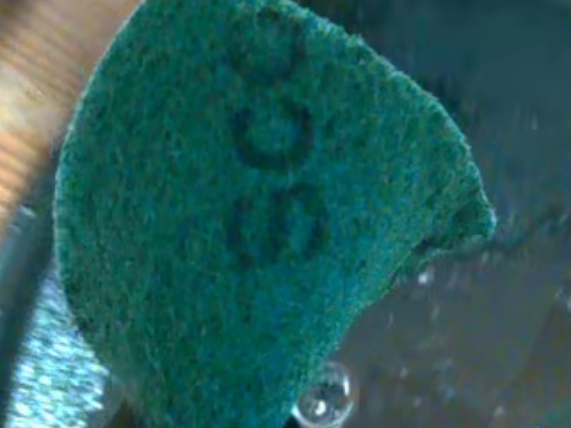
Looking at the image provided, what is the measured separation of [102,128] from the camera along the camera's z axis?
0.069m

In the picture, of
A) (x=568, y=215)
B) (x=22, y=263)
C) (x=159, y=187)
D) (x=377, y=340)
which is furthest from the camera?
(x=568, y=215)

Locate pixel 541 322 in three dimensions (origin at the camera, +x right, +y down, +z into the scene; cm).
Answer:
(9.6, 4.1, 23.8)

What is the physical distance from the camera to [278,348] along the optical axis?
7.0cm

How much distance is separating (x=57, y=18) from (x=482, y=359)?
19.1 cm

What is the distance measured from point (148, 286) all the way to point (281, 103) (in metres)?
0.027

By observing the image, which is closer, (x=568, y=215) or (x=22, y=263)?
(x=22, y=263)

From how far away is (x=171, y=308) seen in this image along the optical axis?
6.8 cm

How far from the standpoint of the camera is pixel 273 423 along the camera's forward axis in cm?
7.1

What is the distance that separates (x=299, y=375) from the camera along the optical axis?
0.236ft

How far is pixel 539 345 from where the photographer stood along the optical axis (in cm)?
23.9

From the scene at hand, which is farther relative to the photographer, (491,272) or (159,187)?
(491,272)

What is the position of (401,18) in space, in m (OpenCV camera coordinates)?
(0.038, -0.066, 0.200)

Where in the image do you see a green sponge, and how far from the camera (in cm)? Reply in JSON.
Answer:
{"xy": [249, 212], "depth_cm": 6.9}

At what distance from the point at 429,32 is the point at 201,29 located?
0.153 meters

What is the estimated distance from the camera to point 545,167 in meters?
0.231

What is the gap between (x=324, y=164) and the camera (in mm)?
72

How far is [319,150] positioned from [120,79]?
0.085 feet
